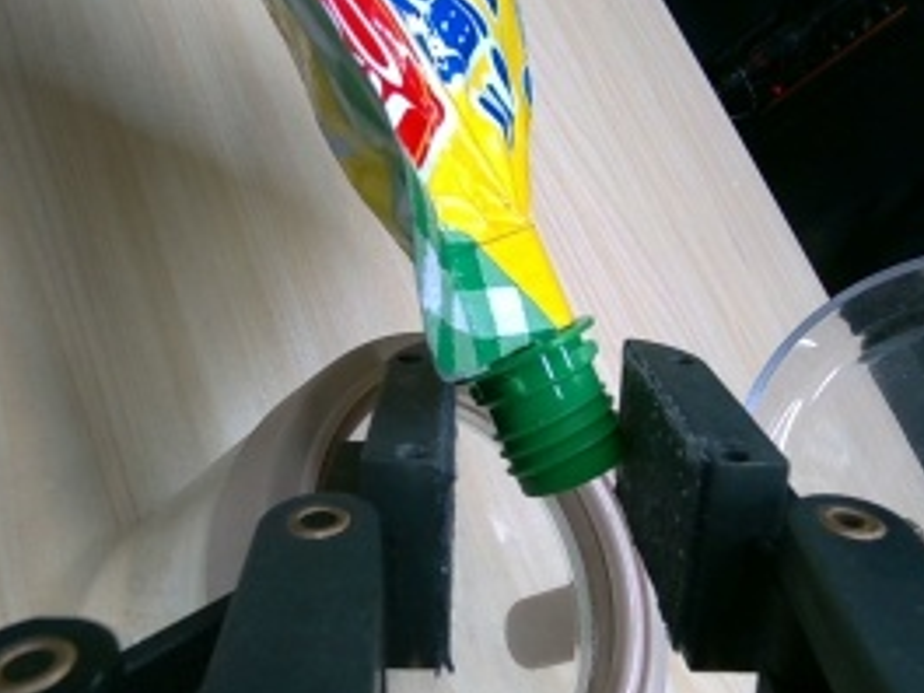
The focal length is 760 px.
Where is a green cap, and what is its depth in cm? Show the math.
Position in the image: (540, 397)
Endpoints: (526, 346), (591, 478)
Size in the image = √((591 - 526)² + (478 - 346)²) = 147 px
True size ≈ 1.8 cm
Depth = focal length · true size / size in the image = 760 · 1.8 / 147 = 9.3 cm
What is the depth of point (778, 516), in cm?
7.5
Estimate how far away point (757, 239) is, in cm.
51.7
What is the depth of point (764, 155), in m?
1.92
